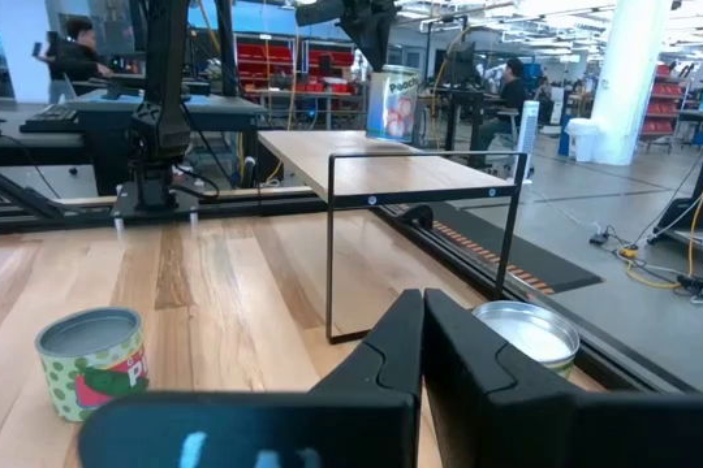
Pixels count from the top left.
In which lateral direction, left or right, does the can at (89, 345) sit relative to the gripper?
Left
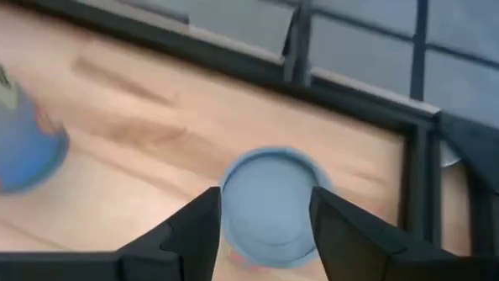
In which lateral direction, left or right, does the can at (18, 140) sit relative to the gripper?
Left
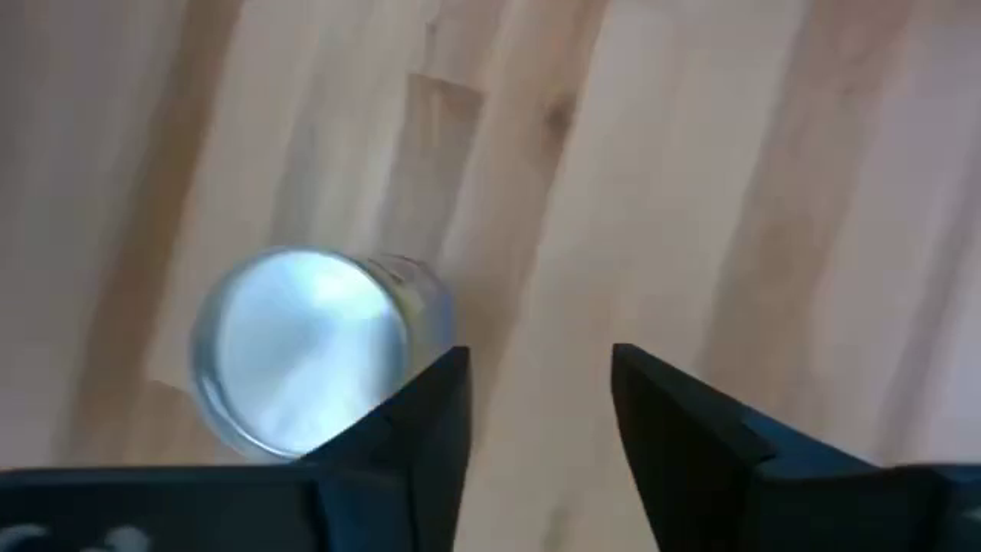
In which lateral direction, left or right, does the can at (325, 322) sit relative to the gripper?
Left
